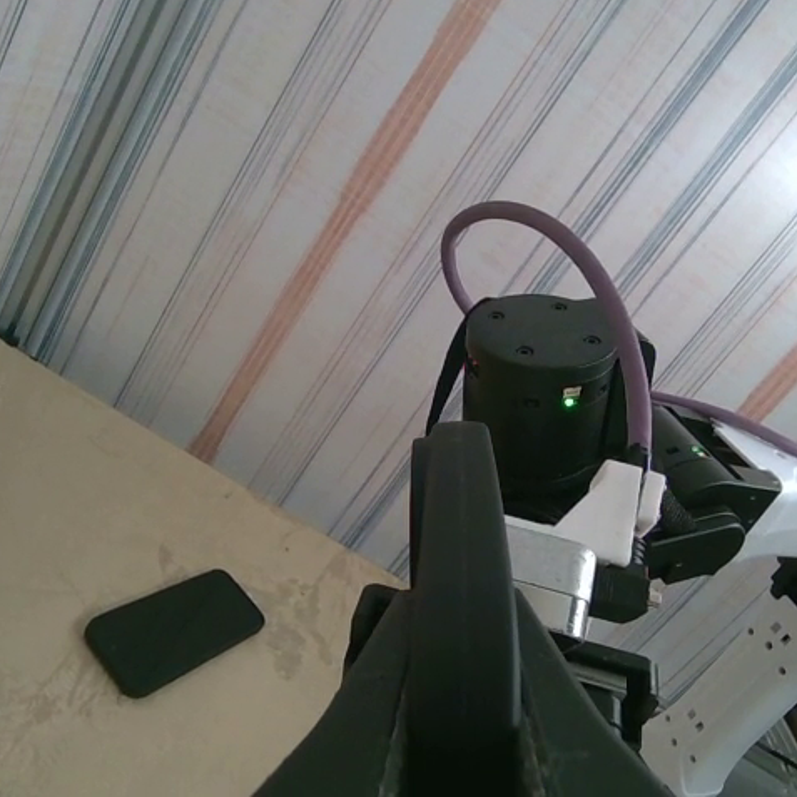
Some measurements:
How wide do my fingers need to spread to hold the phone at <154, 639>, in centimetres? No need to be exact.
7 centimetres
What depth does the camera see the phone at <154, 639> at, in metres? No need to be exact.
0.52 metres
